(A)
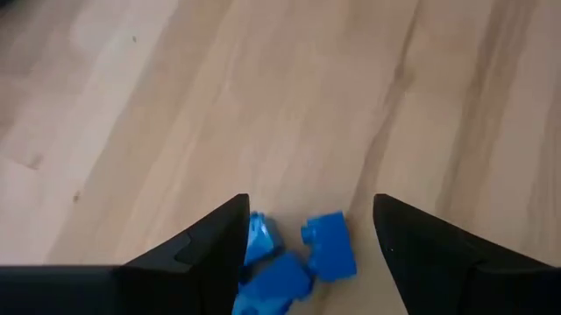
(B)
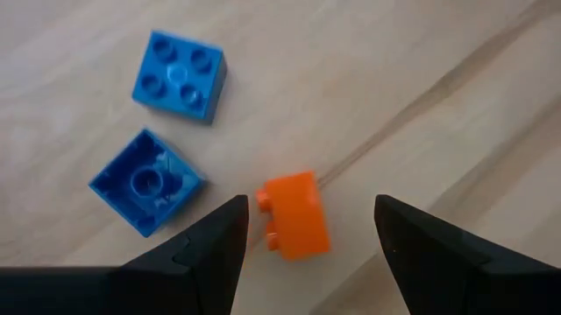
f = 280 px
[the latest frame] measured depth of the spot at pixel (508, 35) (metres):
0.166
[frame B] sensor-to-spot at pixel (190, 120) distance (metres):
0.146
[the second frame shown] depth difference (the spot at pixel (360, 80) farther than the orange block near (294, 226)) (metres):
0.034
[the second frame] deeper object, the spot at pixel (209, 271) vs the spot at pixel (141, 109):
spot at pixel (141, 109)
